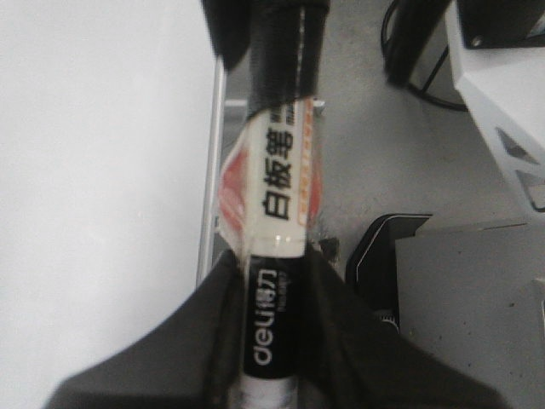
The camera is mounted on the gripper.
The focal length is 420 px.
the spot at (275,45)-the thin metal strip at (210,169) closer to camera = spot at (275,45)
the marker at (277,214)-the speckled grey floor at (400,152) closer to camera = marker
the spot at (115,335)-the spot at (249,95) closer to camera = spot at (249,95)
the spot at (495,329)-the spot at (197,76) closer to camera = spot at (197,76)
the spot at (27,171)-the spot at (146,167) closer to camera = spot at (27,171)
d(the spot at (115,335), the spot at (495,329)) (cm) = 47.8
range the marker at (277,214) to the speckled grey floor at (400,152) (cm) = 114.3
